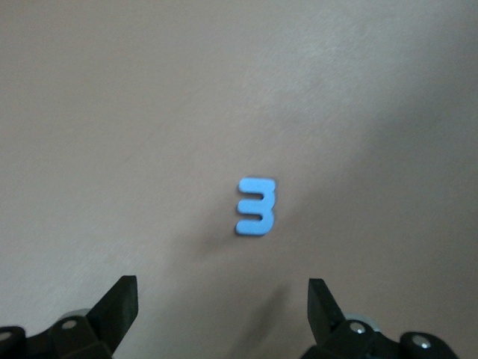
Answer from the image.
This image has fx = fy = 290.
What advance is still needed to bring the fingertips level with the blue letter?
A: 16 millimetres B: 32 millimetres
B
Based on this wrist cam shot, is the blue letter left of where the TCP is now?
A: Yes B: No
B
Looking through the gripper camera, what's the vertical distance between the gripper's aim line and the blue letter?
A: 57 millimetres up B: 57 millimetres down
A
